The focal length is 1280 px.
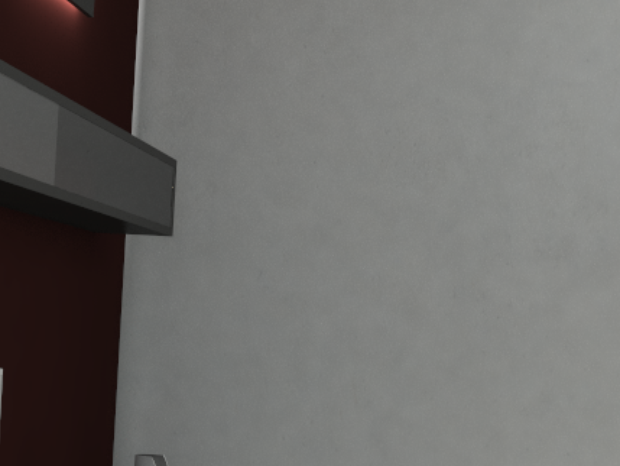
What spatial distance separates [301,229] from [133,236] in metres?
0.71

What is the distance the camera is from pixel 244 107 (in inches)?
220

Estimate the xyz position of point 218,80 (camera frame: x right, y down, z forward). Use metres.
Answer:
(-0.38, -0.64, 5.61)

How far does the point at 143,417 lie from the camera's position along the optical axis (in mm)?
5534

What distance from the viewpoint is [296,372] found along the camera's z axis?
5456mm

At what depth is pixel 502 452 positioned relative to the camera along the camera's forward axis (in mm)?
5302

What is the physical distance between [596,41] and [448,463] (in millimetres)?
1894

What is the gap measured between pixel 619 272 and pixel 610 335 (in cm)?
27

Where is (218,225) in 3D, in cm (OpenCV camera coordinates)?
(-38, -3, 556)

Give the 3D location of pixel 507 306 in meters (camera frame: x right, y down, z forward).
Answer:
(0.83, 0.31, 5.35)

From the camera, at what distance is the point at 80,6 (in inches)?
188

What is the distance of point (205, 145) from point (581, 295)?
1.72 m

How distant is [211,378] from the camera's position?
5.51m

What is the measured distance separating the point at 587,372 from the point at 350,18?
1.81 metres

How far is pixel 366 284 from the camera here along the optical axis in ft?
17.9

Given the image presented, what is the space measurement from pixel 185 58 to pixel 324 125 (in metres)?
0.66

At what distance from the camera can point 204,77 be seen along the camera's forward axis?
5.62m

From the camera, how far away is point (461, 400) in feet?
17.5
